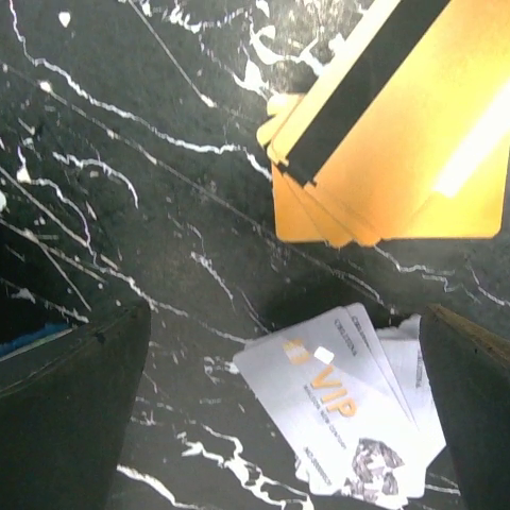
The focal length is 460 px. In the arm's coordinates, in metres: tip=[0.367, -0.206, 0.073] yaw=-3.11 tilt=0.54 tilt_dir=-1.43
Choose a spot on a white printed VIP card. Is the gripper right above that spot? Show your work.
White printed VIP card: at (345, 427)
Going straight down, the gripper lands at: (292, 259)
Error right in the picture ≈ 0.026 m
Error up in the picture ≈ -0.072 m
Picture right, in the arm's axes = (cos(yaw), sin(yaw)) = (cos(-3.11), sin(-3.11)) = (-1.000, -0.032)
Picture up, in the arm's axes = (-sin(yaw), cos(yaw)) = (0.032, -1.000)
Move = error right × picture right + error up × picture up = 0.026 × (-1.000, -0.032) + (-0.072) × (0.032, -1.000) = (-0.028, 0.071) m
Goal = tip + move = (0.367, -0.206) + (-0.028, 0.071) = (0.339, -0.135) m
Length of the move = √((-0.028)² + 0.071²) = 0.076 m
Lined up (within 0.02 m)? 0.076 ≥ 0.02, so no
